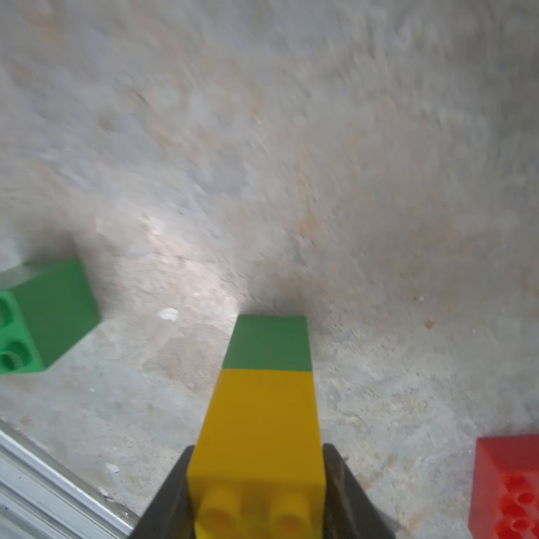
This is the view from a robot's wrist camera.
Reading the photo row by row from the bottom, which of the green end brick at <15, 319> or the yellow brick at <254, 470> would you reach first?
The yellow brick
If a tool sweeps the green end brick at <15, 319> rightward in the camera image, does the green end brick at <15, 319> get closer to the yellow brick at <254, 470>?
Yes
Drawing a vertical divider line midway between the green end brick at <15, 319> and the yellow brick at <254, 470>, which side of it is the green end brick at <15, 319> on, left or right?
Left
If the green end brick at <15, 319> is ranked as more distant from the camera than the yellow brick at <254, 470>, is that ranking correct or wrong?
Correct
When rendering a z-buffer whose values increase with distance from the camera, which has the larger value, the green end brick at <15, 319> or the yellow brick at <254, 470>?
The green end brick
